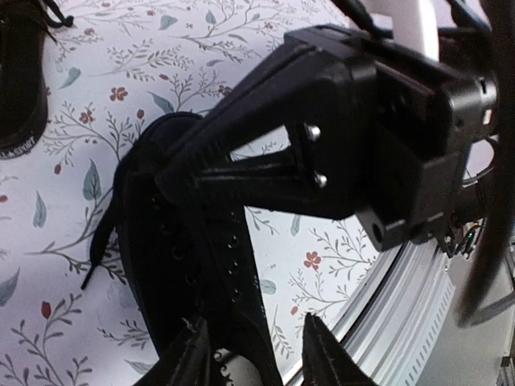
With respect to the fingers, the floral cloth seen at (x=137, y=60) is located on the left.
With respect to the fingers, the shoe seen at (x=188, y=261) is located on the left.
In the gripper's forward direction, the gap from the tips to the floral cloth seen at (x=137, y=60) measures 20 centimetres.
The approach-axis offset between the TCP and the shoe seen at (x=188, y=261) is 6 centimetres.
